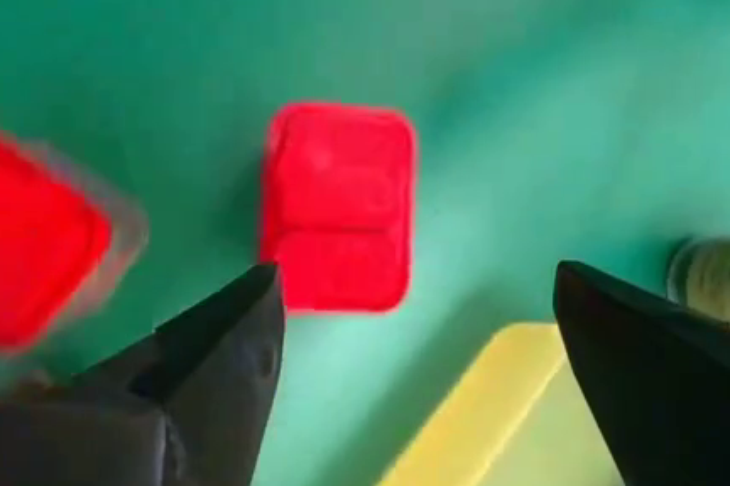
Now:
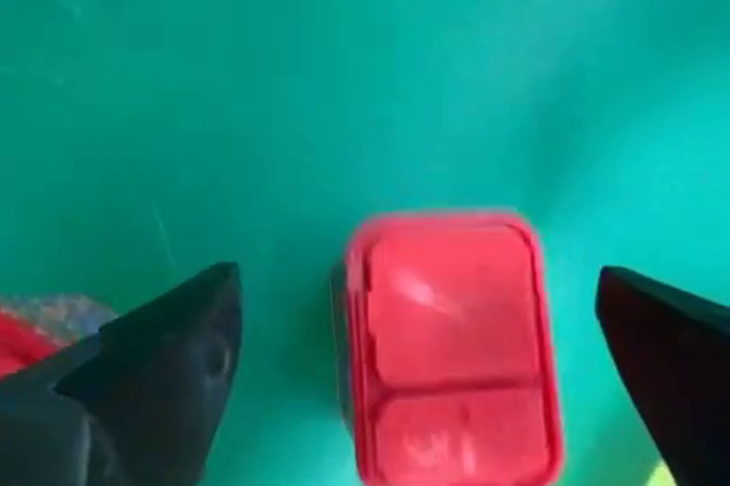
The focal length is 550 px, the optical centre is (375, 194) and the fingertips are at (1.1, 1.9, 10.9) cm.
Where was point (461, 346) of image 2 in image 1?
[347, 201]
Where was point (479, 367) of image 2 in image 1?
[357, 217]
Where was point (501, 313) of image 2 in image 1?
[380, 181]
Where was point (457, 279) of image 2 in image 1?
[349, 153]
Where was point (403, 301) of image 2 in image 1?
[307, 164]
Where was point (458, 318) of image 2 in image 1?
[347, 181]
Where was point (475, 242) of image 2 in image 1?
[366, 127]
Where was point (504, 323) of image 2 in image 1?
[381, 189]
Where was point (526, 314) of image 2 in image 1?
[398, 185]
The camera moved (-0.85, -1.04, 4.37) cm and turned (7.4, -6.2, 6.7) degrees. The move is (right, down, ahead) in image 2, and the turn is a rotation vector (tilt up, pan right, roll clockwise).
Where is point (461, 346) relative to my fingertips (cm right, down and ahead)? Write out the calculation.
Same point in image 1: (347, 201)
Lens distortion: small
With the camera's turn undone = (347, 201) rotated by (-7.4, 6.2, -6.7) degrees = (412, 272)
Disparity in y = 272 − 346 = -74 px
Pixels from centre = 272 − 194 = 78 px
Depth = (focal length × move down − pixels from centre × move ahead) / disparity = (550 × (-1.04) − 78 × 4.37) / (-74) = (-572 − 340.86) / (-74) = -912.86 / (-74) = 12.3 cm
Right of the camera = (x − centre x) × depth / focal length = (461 − 375) × 12.3 / 550 = 1.9 cm
Down from the camera = (y − centre y) × depth / focal length = (346 − 194) × 12.3 / 550 = 3.4 cm
Offset = (right, down, depth) − fingertips = (1.9, 3.4, 12.3) − (1.1, 1.9, 10.9) = (0.8, 1.5, 1.4) cm
Between the fingers? no
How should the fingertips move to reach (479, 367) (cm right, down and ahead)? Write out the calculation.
Same point in image 1: (357, 217)
Lens distortion: small
With the camera's turn undone = (357, 217) rotated by (-7.4, 6.2, -6.7) degrees = (424, 287)
Disparity in y = 287 − 367 = -80 px
Pixels from centre = 287 − 194 = 93 px
Depth = (focal length × move down − pixels from centre × move ahead) / disparity = (550 × (-1.04) − 93 × 4.37) / (-80) = (-572 − 406.41) / (-80) = -978.41 / (-80) = 12.2 cm
Right of the camera = (x − centre x) × depth / focal length = (479 − 375) × 12.2 / 550 = 2.3 cm
Down from the camera = (y − centre y) × depth / focal length = (367 − 194) × 12.2 / 550 = 3.8 cm
Offset = (right, down, depth) − fingertips = (2.3, 3.8, 12.2) − (1.1, 1.9, 10.9) = (1.2, 1.9, 1.3) cm
Between the fingers? no
